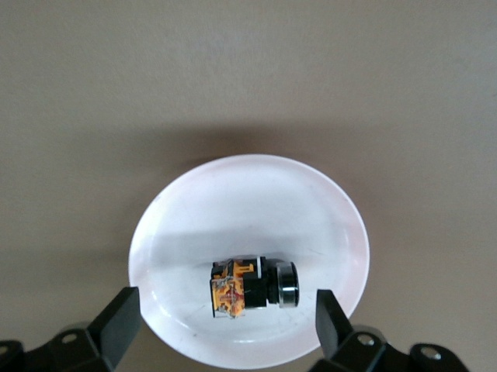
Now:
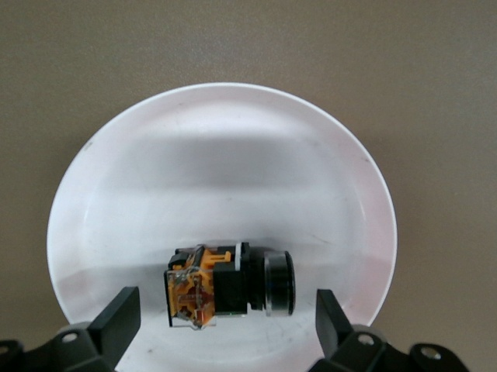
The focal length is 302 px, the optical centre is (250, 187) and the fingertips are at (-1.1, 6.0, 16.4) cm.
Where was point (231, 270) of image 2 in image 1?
[255, 278]
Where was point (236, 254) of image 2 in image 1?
[257, 266]
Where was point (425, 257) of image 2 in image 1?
[392, 261]
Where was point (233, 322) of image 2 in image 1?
[256, 312]
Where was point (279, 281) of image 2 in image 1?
[288, 284]
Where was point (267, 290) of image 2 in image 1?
[280, 290]
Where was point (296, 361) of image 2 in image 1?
[300, 339]
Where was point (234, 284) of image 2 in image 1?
[258, 287]
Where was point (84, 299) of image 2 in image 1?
[150, 299]
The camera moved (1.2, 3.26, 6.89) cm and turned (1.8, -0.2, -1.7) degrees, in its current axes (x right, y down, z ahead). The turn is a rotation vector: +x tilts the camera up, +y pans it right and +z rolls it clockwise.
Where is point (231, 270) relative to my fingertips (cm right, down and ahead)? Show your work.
Match in image 1: (255, 278)
Lens distortion: small
With the camera's turn undone = (255, 278) rotated by (-1.8, 0.2, 1.7) degrees = (253, 289)
Shift in x = 253 - 231 = 22 px
Pixels from centre = 253 - 250 = 3 px
Depth = (focal length * move right - pixels from centre * move ahead) / shift = (302 * 1.2 - 3 * 6.89) / 22 = (362.4 - 20.67) / 22 = 341.73 / 22 = 15.5 cm
Right of the camera = (x - centre x) * depth / focal length = (231 - 250) * 15.5 / 302 = -1.0 cm
Down from the camera = (y - centre y) * depth / focal length = (270 - 187) * 15.5 / 302 = 4.3 cm
From the fingertips = (right, down, depth) - fingertips = (-1.0, 4.3, 15.5) - (-1.1, 6.0, 16.4) = (0.1, -1.7, -0.9) cm
Between the fingers? maybe
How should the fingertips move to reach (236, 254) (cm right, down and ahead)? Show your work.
Match in image 1: (257, 266)
Lens distortion: small
With the camera's turn undone = (257, 266) rotated by (-1.8, 0.2, 1.7) degrees = (256, 276)
Shift in y = 276 - 254 = 22 px
Pixels from centre = 276 - 187 = 89 px
Depth = (focal length * move down - pixels from centre * move ahead) / shift = (302 * 3.26 - 89 * 6.89) / 22 = (984.52 - 613.21) / 22 = 371.31 / 22 = 16.9 cm
Right of the camera = (x - centre x) * depth / focal length = (236 - 250) * 16.9 / 302 = -0.8 cm
Down from the camera = (y - centre y) * depth / focal length = (254 - 187) * 16.9 / 302 = 3.7 cm
From the fingertips = (right, down, depth) - fingertips = (-0.8, 3.7, 16.9) - (-1.1, 6.0, 16.4) = (0.3, -2.3, 0.5) cm
Between the fingers? no
